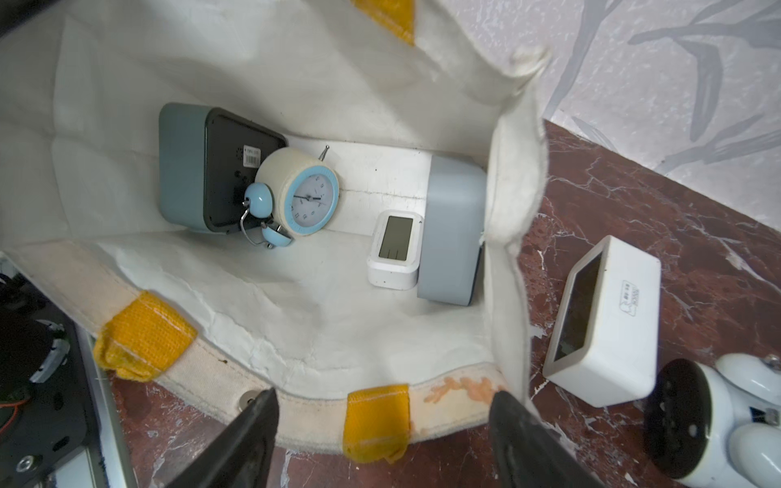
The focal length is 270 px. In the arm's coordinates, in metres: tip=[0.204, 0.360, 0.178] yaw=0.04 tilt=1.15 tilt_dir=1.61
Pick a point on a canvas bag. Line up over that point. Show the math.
Canvas bag: at (127, 127)
Spot straight below the gripper: (382, 430)
Offset right in the image ≈ -0.193 m
Offset up in the image ≈ 0.172 m
Image right, in the arm's axes = (cos(yaw), sin(yaw)) = (cos(0.04), sin(0.04)) = (0.999, 0.040)
Image up, in the arm's axes = (-sin(yaw), cos(yaw)) = (-0.040, 0.999)
Move = offset right * image right + offset up * image up = -0.193 * (0.999, 0.040) + 0.172 * (-0.040, 0.999) = (-0.200, 0.164) m
New position = tip + move = (0.204, 0.360) + (-0.200, 0.164) = (0.004, 0.524) m
Distance to move = sqrt((-0.200)^2 + 0.164^2) = 0.259 m
Lined up before moving (within 0.02 m)? 0.259 >= 0.02, so no
